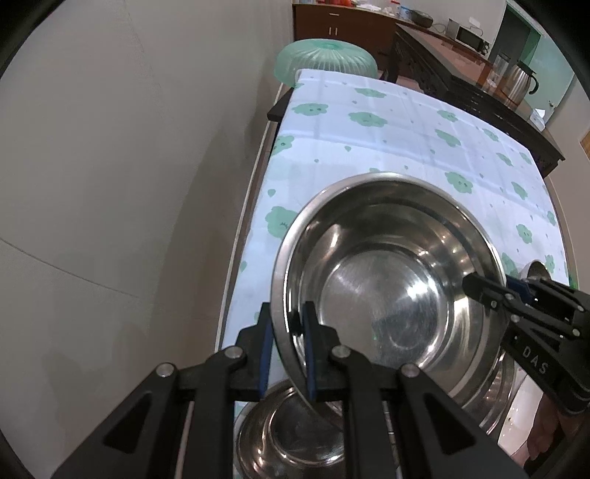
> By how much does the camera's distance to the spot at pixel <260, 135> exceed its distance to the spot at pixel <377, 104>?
75.3 cm
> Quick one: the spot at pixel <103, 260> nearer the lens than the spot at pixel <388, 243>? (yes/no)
no
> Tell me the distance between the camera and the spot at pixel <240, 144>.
87.0 cm
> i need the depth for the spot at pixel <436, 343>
14.9 cm
